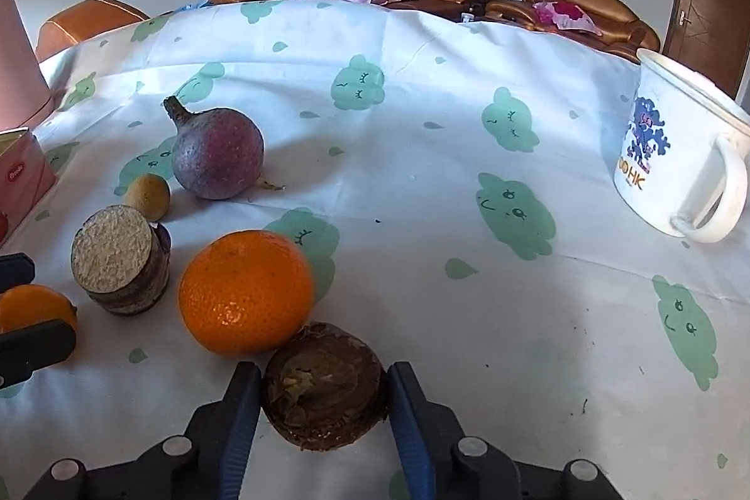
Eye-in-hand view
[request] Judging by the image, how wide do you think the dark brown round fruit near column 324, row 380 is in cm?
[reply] ~3.7 cm
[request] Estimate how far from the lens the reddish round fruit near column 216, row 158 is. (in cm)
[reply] ~17.5 cm
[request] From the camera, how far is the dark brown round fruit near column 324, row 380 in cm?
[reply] ~10.7 cm
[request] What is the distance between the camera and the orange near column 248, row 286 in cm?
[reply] ~11.9 cm
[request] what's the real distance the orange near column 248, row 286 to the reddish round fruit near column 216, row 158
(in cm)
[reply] ~8.5 cm
